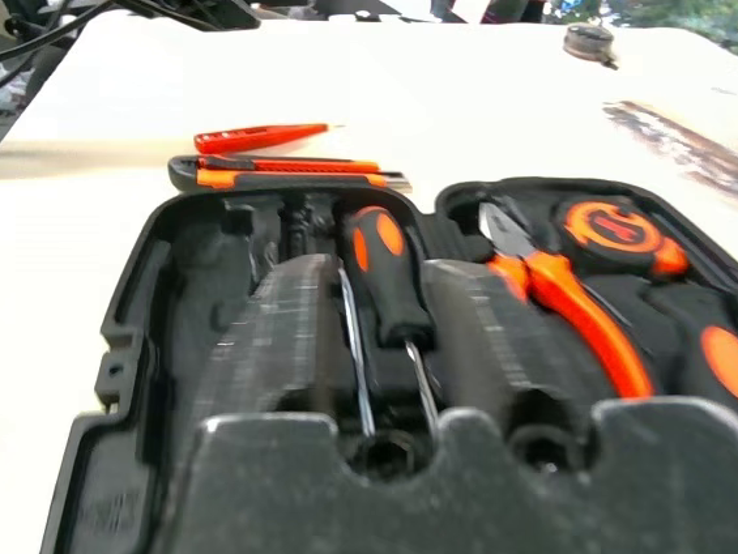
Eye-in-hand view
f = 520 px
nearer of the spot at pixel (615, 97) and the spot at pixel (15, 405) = The spot at pixel (15, 405).
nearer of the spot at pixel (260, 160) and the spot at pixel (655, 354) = The spot at pixel (655, 354).
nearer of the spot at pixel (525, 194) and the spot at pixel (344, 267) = The spot at pixel (344, 267).
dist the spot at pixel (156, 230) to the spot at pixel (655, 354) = 225mm.
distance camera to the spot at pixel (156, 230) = 243mm.
